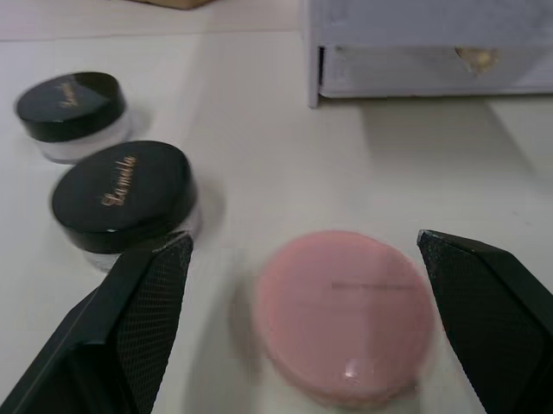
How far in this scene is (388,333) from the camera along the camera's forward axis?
9.5 cm

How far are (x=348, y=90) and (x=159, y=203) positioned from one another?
4.95 inches

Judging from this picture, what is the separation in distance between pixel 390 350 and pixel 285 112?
15.2 centimetres

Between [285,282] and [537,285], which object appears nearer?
[537,285]

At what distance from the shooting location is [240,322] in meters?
0.113

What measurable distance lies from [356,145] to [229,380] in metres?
0.129

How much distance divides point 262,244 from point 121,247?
5.2 centimetres

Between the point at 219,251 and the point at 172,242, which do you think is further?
the point at 219,251

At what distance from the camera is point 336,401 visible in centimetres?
9.1

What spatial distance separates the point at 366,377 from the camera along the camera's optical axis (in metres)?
0.089

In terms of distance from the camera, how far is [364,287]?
105mm

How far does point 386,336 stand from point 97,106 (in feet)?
0.534

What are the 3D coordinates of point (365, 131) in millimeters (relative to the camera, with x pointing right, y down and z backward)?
(50, -41, -188)

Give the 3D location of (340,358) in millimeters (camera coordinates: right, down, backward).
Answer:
(18, 42, -93)

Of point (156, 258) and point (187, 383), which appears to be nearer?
point (156, 258)

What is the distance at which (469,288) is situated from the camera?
76mm

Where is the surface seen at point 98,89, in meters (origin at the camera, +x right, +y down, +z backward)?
(-0.092, -0.061, -0.177)

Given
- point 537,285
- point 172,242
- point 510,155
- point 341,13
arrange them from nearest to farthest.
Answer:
point 537,285
point 172,242
point 341,13
point 510,155

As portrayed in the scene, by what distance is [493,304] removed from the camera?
0.223ft

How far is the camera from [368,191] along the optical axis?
0.156 meters

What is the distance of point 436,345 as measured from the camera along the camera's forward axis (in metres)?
0.103

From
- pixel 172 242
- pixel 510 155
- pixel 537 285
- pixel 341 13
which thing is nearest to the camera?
pixel 537 285

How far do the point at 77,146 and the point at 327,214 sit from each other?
0.128 meters
